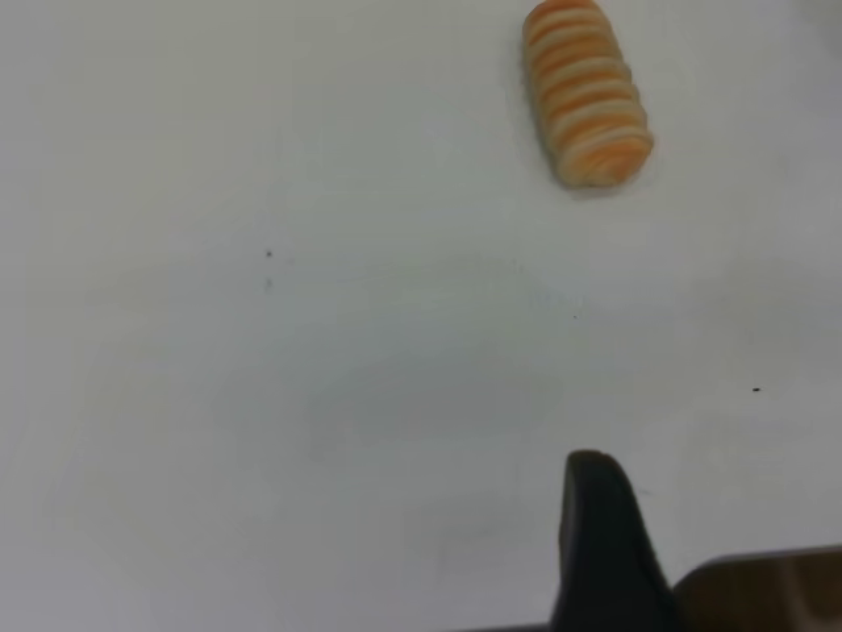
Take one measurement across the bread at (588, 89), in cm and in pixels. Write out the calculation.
Physical size ≈ 6.3 cm
Endpoints: (537, 109), (631, 74)
Size in pixels = √((631 − 537)² + (109 − 74)²) = 100 px
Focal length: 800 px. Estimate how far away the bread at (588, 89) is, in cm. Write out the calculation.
Depth = focal length × physical size ÷ size in pixels = 800 × 6.3 ÷ 100 = 50.4 cm
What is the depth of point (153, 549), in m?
0.43
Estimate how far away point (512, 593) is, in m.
0.42
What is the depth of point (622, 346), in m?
0.48
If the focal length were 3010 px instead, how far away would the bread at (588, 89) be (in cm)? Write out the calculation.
Depth = focal length × physical size ÷ size in pixels = 3010 × 6.3 ÷ 100 = 189.6 cm
